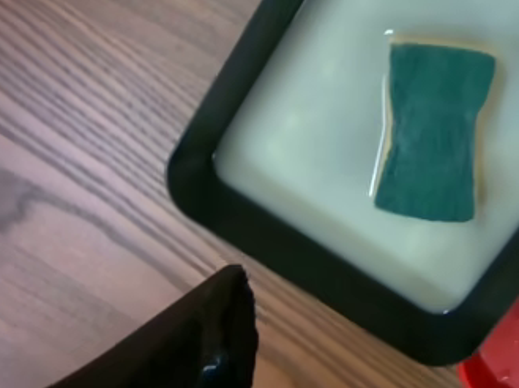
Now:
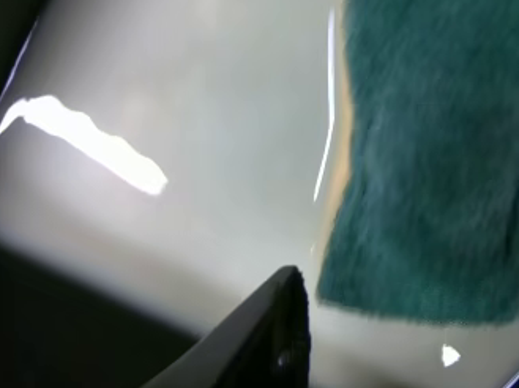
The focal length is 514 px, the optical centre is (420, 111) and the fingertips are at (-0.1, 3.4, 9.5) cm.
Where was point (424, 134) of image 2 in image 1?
[423, 126]
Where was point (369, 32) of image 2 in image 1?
[399, 82]
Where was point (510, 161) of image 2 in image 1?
[462, 138]
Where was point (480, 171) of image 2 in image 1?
[447, 142]
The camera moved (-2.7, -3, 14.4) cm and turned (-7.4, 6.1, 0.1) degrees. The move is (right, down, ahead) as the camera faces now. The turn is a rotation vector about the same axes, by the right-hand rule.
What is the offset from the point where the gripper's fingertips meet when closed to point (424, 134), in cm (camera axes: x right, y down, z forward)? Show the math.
Match in image 1: (423, 126)
Lens distortion: small
Without the rotation = (423, 126) rotated by (7.4, -6.1, -0.1) degrees = (368, 59)
Parallax in y = 59 − 134 = -75 px
Pixels from centre = 59 − 111 = -52 px
Depth = (focal length × move down − pixels from centre × move ahead) / parallax = (514 × (-3) − (-52) × 14.4) / (-75) = (-1542 − (-748.8)) / (-75) = -793.2 / (-75) = 10.6 cm
Right of the camera = (x − centre x) × depth / focal length = (424 − 420) × 10.6 / 514 = 0.1 cm
Down from the camera = (y − centre y) × depth / focal length = (134 − 111) × 10.6 / 514 = 0.5 cm
From the fingertips = (right, down, depth) − fingertips = (0.1, 0.5, 10.6) − (-0.1, 3.4, 9.5) = (0.2, -2.9, 1.1) cm
Would the fingertips close on that exact spot? no
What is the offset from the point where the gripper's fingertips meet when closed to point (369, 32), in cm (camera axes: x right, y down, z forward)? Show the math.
Match in image 1: (399, 82)
Lens distortion: small
Without the rotation = (399, 82) rotated by (7.4, -6.1, -0.1) degrees = (343, 14)
Parallax in x = 343 − 369 = -26 px
Pixels from centre = 343 − 420 = -77 px
Depth = (focal length × move right − pixels from centre × move ahead) / parallax = (514 × (-2.7) − (-77) × 14.4) / (-26) = (-1387.8 − (-1108.8)) / (-26) = -279 / (-26) = 10.7 cm
Right of the camera = (x − centre x) × depth / focal length = (369 − 420) × 10.7 / 514 = -1.1 cm
Down from the camera = (y − centre y) × depth / focal length = (32 − 111) × 10.7 / 514 = -1.6 cm
From the fingertips = (right, down, depth) − fingertips = (-1.1, -1.6, 10.7) − (-0.1, 3.4, 9.5) = (-1.0, -5.0, 1.2) cm
Would the fingertips close on that exact spot? no
